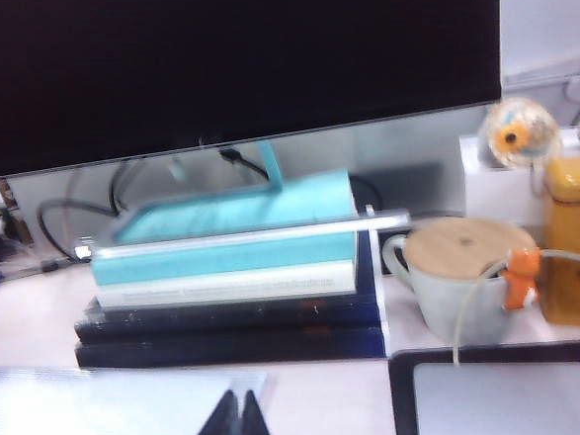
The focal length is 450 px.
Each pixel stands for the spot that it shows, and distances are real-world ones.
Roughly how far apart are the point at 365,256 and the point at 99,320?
0.863ft

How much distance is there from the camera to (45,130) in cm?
44.3

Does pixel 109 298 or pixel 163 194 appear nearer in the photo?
pixel 109 298

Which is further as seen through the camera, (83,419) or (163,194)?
(163,194)

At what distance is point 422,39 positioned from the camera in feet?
1.266

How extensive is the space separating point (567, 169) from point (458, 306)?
0.134 meters

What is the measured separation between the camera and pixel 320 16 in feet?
1.258

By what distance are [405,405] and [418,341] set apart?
7.6cm

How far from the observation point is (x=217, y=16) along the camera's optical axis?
1.275ft

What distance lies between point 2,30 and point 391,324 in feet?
1.467

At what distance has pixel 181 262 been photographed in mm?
420

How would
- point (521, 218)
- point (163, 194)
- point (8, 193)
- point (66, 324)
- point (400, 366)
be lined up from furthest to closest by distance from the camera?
point (8, 193), point (163, 194), point (66, 324), point (521, 218), point (400, 366)

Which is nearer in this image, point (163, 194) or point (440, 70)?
point (440, 70)

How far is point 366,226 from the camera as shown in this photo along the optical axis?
15.85 inches

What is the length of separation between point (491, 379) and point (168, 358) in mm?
270

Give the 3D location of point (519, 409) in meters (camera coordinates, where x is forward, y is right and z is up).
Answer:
(0.285, 0.145, -0.121)

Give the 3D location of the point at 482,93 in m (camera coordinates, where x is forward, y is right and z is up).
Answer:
(0.402, 0.170, 0.110)

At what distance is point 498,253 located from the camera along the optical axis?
35.3cm

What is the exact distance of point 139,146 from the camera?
442mm

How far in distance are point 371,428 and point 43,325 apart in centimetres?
39.7

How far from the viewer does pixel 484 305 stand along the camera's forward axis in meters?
0.346

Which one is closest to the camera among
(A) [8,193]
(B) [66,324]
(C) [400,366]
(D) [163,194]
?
(C) [400,366]

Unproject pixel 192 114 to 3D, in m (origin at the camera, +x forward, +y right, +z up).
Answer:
(0.425, -0.092, 0.097)
